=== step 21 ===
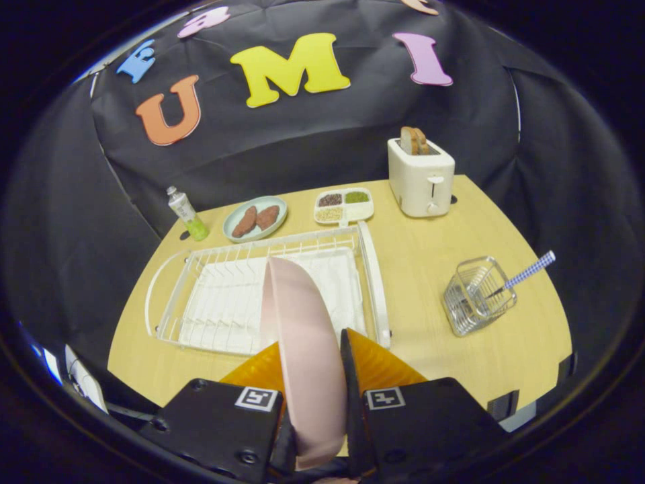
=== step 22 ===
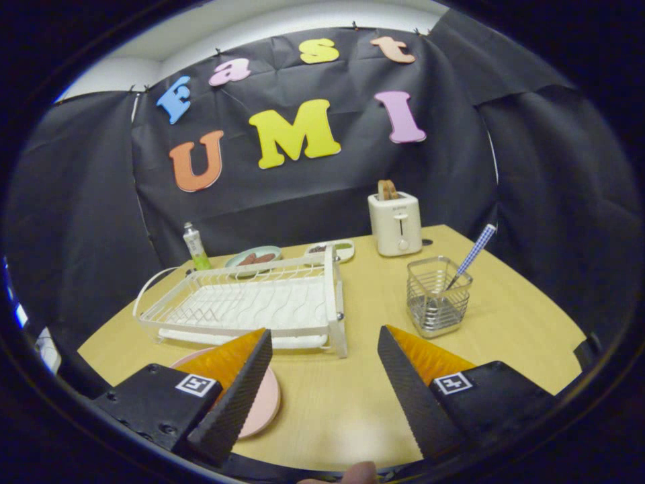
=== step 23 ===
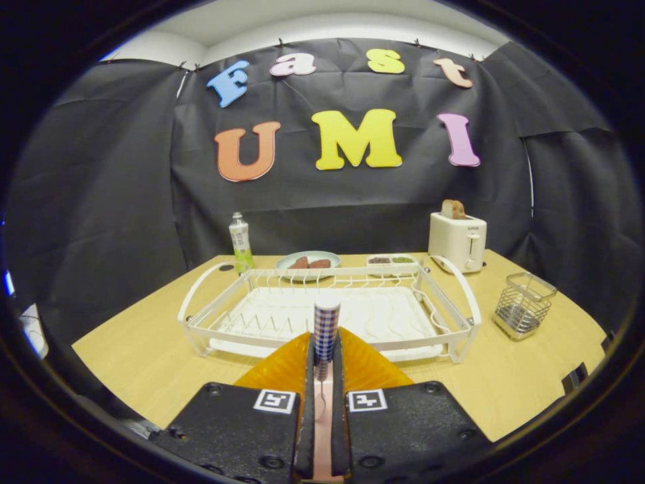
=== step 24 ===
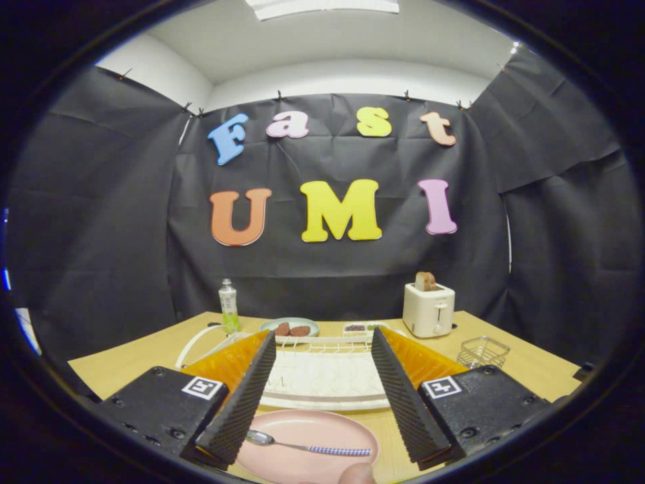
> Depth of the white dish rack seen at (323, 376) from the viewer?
376 millimetres
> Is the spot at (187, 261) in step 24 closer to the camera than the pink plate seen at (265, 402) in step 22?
no
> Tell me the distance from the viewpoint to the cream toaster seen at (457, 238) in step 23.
497 millimetres
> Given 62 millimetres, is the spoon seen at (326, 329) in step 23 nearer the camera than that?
no
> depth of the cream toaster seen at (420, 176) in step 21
414 millimetres
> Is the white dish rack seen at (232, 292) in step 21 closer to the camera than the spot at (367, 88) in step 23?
yes
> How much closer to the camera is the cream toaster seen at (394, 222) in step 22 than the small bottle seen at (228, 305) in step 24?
104 millimetres
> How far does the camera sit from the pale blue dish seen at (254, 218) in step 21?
622 millimetres
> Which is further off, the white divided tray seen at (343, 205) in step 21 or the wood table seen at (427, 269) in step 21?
the white divided tray
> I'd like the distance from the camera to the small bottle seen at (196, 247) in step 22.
660 millimetres
